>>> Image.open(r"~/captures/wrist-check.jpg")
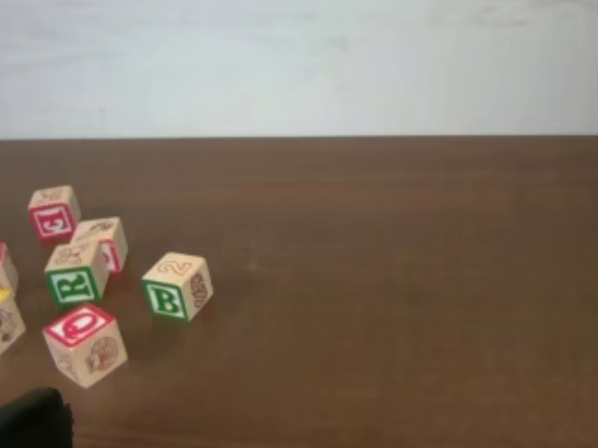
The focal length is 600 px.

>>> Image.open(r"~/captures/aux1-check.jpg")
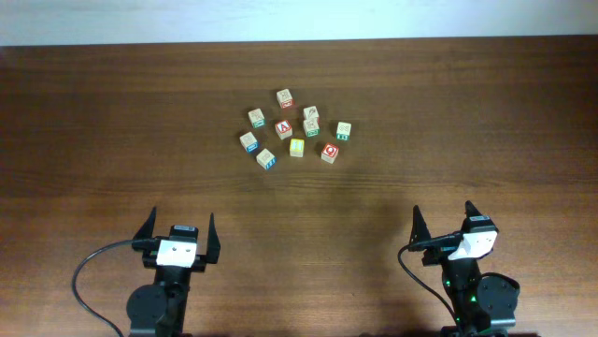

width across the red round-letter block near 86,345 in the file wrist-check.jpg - 4.1 cm.
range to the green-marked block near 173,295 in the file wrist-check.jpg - 37.3 cm.
